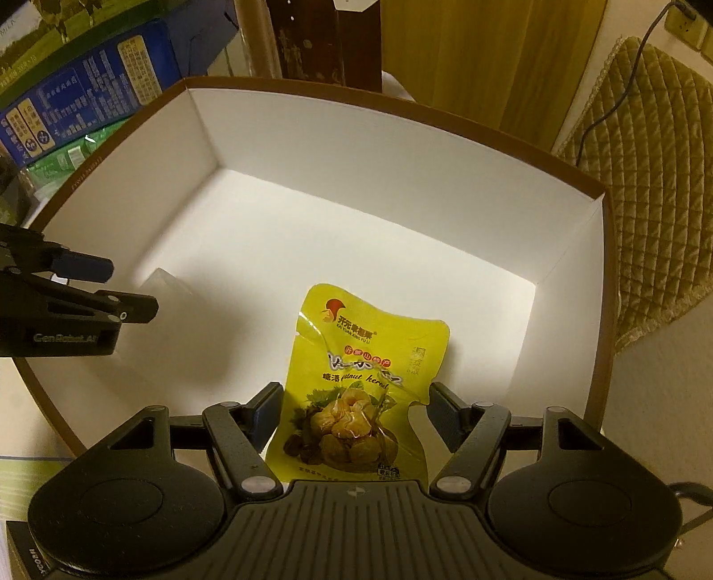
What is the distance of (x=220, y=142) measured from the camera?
0.27 meters

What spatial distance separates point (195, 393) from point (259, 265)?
0.364 feet

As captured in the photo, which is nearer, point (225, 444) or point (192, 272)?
point (225, 444)

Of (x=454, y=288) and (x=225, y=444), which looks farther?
(x=454, y=288)

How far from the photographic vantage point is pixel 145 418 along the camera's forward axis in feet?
0.24

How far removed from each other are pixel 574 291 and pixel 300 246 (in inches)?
7.98

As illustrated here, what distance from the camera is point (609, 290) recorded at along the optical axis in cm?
12.1

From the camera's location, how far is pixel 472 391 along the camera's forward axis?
211mm

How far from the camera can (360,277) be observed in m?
0.25

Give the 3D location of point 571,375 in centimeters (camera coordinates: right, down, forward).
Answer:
(10.1, 3.2, 12.9)

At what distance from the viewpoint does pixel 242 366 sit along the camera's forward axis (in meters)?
0.22

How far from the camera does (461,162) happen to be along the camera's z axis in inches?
7.34

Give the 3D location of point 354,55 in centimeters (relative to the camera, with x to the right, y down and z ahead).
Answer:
(0.1, -25.3, 26.5)

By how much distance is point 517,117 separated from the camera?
555mm

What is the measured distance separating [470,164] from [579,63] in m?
0.62

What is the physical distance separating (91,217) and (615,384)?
1.00 m

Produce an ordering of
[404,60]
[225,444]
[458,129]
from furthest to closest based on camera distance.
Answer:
[404,60] > [458,129] > [225,444]
